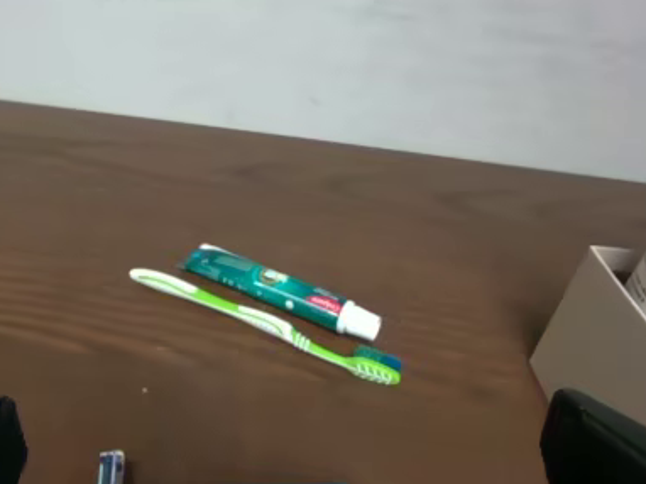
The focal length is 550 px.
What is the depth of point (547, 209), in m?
0.541
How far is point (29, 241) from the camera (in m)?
0.400
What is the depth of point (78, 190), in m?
0.468
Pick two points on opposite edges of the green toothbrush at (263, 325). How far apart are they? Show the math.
Actual span ≈ 18.6 cm
Edge pixels: (132, 278), (399, 374)
Span in pixels = √((399 - 132)² + (374 - 278)²) = 284 px
